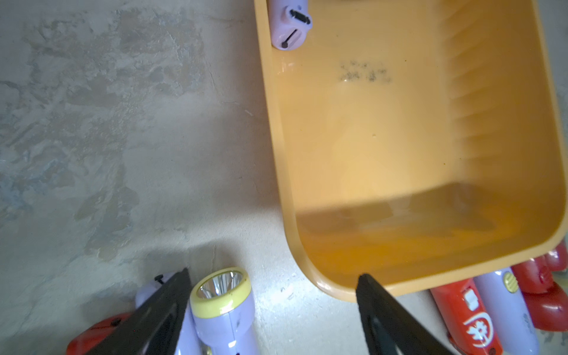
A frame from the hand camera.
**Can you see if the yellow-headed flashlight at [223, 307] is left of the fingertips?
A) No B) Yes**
B

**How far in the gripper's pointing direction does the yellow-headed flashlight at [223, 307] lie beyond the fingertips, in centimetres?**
1.7 centimetres.

